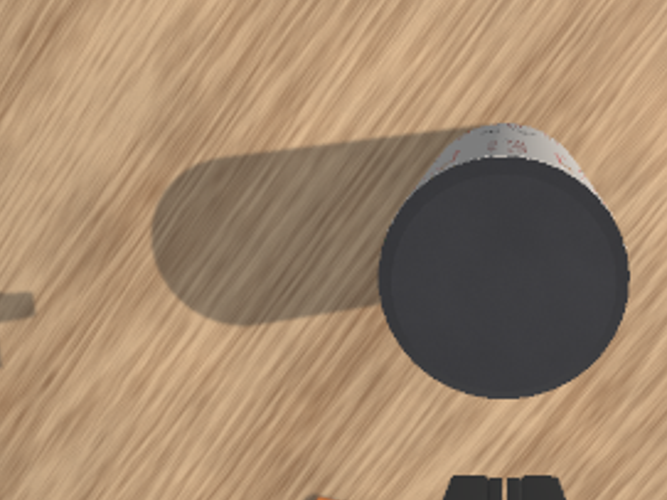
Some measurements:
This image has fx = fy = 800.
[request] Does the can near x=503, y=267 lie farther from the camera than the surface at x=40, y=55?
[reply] No
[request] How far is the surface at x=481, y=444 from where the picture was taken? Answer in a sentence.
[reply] It's roughly 34.2 centimetres from the lens.
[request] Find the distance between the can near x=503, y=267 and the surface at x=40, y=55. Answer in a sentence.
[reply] My estimate is 22.7 centimetres.
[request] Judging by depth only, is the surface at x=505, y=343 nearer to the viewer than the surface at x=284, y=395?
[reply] Yes
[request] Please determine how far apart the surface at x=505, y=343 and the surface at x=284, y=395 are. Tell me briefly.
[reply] approx 16.9 centimetres
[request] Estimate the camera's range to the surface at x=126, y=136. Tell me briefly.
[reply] About 34.4 centimetres.
